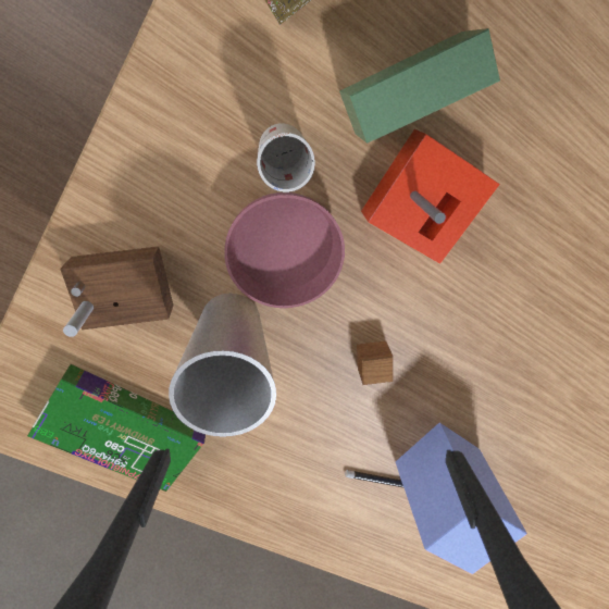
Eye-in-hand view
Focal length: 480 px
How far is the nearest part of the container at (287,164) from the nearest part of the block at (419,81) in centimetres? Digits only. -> 3.3
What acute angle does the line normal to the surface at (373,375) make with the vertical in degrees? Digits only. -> 0
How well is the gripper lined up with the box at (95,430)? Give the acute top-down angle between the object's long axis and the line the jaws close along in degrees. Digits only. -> 36
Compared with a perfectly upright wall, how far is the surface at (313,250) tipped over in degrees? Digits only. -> 90
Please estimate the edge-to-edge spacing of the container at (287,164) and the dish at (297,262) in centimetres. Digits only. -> 1.0
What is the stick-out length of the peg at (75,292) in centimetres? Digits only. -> 1.0
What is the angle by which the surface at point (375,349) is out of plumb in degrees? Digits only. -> 0
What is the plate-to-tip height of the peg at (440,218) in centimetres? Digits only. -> 5.3
